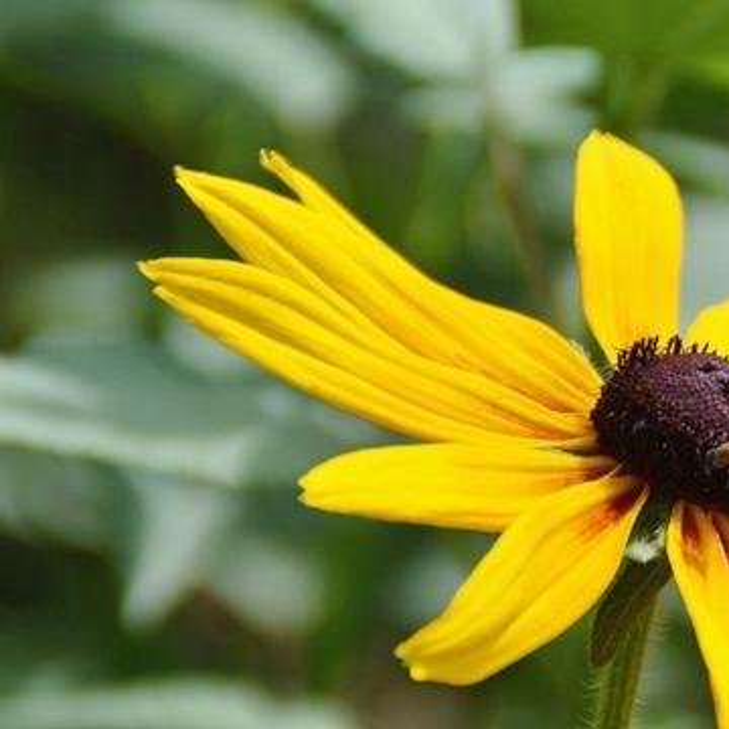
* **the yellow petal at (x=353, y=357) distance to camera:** 0.225 metres.
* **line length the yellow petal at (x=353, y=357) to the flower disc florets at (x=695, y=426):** 0.030 metres.
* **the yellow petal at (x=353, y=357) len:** 0.035 metres.
